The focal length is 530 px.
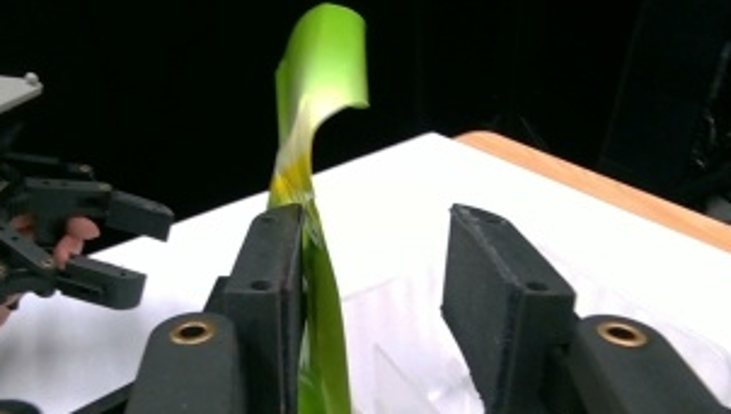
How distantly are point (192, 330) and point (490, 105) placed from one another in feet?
4.97

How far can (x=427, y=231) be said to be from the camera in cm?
45.9

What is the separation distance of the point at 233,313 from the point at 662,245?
0.43 m

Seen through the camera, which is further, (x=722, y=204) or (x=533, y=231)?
(x=722, y=204)

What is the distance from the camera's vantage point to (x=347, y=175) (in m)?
0.56

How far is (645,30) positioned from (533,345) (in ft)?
4.42

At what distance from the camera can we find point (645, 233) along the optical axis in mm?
435

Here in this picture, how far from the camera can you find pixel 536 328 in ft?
0.25

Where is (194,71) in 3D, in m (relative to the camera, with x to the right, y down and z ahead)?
(-0.339, -0.268, 1.034)

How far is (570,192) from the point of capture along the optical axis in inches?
19.65

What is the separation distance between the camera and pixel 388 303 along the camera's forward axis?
0.26m

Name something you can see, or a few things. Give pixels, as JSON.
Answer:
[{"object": "green snack pouch", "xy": [315, 303]}]

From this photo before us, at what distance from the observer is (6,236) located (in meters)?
0.25

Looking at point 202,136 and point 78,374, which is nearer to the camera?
point 78,374

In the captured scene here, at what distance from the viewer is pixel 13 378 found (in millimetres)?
338

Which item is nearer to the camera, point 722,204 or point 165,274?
point 165,274

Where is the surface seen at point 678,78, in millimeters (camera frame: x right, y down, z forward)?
(738, -302, 1302)

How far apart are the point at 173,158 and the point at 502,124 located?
0.89m
